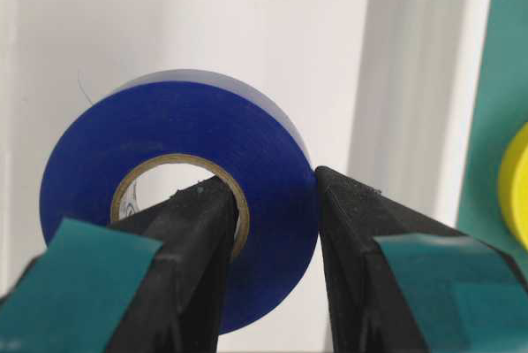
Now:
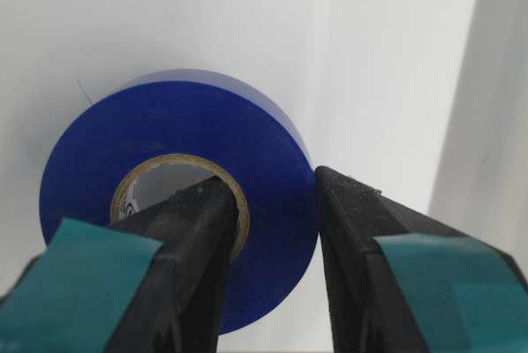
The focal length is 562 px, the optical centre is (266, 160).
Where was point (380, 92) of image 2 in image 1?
[304, 103]
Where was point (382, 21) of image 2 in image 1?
[302, 54]
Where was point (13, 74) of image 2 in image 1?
[50, 102]
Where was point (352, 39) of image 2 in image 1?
[283, 67]
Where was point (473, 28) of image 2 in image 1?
[365, 56]
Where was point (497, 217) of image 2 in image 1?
[391, 186]
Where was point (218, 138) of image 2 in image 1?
moved
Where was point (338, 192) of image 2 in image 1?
on the gripper
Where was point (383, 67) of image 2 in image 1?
[305, 86]
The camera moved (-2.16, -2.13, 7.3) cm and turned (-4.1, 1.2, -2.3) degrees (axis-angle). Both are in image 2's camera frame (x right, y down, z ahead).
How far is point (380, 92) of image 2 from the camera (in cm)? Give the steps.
Match in image 1: (304, 103)
Lens distortion: small
Corrected for the turn = (304, 103) rotated by (4.1, -1.2, 2.3) degrees = (296, 63)
Parallax in x = 296 - 380 = -84 px
Pixels from centre = 296 - 266 = 30 px
Depth = (focal length · move right - pixels from centre · move ahead) / parallax = (562 · (-2.16) - 30 · 7.3) / (-84) = (-1213.92 - 219) / (-84) = -1432.92 / (-84) = 17.1 cm
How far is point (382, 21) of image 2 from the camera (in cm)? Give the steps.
Match in image 1: (302, 54)
Lens distortion: small
Corrected for the turn = (302, 54) rotated by (4.1, -1.2, 2.3) degrees = (296, 13)
Parallax in x = 296 - 382 = -86 px
Pixels from centre = 296 - 266 = 30 px
Depth = (focal length · move right - pixels from centre · move ahead) / parallax = (562 · (-2.16) - 30 · 7.3) / (-86) = (-1213.92 - 219) / (-86) = -1432.92 / (-86) = 16.7 cm
